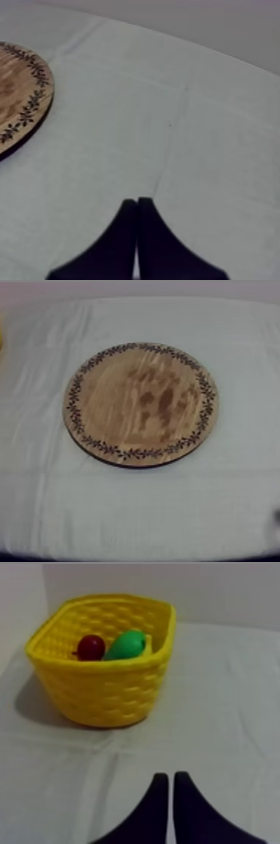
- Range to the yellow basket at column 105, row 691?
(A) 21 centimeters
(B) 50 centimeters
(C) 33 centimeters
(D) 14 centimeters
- (C)
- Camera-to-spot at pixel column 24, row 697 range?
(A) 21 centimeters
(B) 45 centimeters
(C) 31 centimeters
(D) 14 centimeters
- (B)
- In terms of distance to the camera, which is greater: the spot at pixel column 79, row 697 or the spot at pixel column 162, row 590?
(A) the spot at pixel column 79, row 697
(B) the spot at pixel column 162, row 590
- (B)
